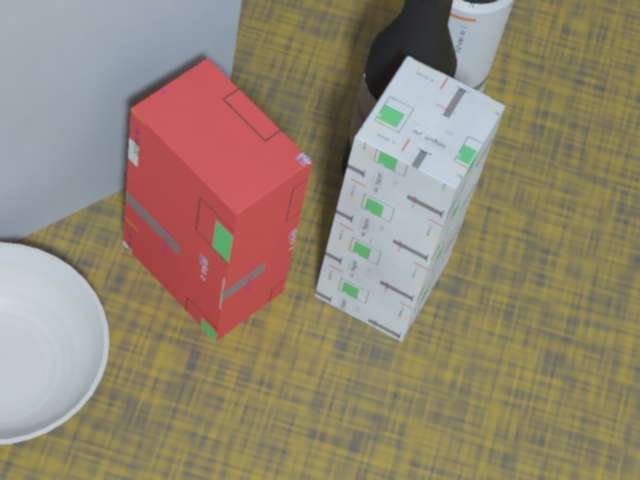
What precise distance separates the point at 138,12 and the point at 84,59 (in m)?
0.045

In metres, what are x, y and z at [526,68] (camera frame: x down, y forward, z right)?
(-0.132, 1.400, 0.159)

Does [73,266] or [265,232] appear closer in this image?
[265,232]

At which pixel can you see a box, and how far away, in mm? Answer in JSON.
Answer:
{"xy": [406, 196], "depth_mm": 1125}

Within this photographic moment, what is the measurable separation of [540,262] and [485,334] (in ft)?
0.246

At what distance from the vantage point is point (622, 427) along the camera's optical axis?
1.253 m

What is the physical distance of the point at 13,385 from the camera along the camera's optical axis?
1208mm

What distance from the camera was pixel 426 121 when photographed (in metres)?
1.114

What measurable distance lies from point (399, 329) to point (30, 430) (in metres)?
0.262

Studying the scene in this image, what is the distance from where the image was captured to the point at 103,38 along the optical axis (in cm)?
112.8

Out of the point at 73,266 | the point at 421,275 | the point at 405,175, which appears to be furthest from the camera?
the point at 73,266

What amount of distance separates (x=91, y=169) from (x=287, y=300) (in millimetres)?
164

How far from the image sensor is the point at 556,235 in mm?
1326

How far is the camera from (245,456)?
3.962 feet

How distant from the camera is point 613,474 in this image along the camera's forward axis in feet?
4.050

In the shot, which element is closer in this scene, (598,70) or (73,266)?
(73,266)

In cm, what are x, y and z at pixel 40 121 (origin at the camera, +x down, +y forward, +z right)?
(-7.6, 116.2, -17.9)

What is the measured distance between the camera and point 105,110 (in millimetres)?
1199
